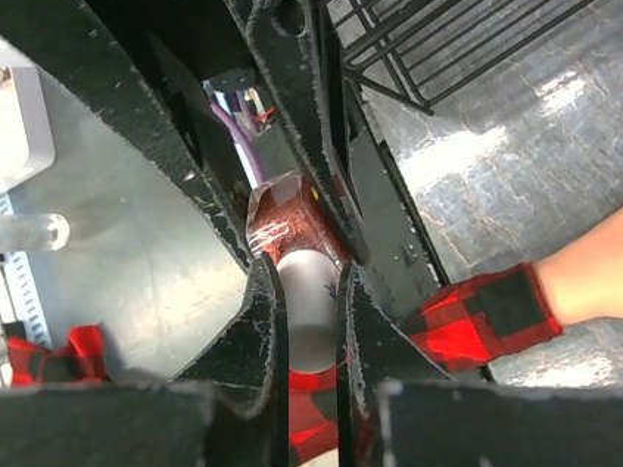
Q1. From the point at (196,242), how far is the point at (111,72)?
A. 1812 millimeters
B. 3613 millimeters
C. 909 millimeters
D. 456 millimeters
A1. D

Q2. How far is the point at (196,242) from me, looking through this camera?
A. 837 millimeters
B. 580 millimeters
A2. B

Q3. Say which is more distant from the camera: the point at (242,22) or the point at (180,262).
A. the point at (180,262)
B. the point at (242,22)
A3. A

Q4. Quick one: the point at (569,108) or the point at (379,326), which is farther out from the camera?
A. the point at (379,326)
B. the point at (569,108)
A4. B

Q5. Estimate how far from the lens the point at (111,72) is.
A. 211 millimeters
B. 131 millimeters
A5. B

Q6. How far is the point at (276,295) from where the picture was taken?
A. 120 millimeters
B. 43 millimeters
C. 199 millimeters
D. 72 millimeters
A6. A

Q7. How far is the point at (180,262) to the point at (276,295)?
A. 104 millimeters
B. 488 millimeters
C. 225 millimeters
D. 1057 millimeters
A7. B

